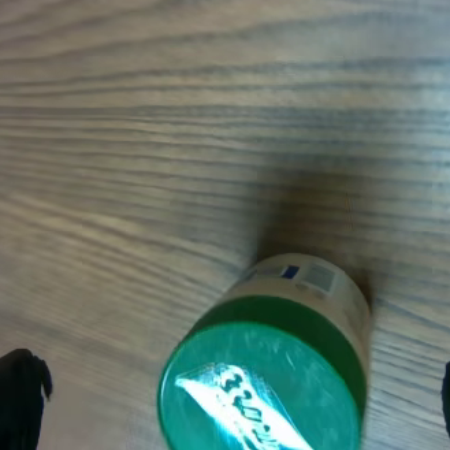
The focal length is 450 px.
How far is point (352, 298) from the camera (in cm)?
18.2
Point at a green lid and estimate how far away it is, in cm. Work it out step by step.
Location: (261, 398)
Edge pixels: (162, 378), (364, 378)
Size in the image = 364 - 162 = 202 px
Physical size ≈ 6.2 cm
Distance from the camera = focal length · physical size / size in the image = 450 · 6.2 / 202 = 13.8 cm
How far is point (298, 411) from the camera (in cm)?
12.5
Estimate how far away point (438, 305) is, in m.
0.195
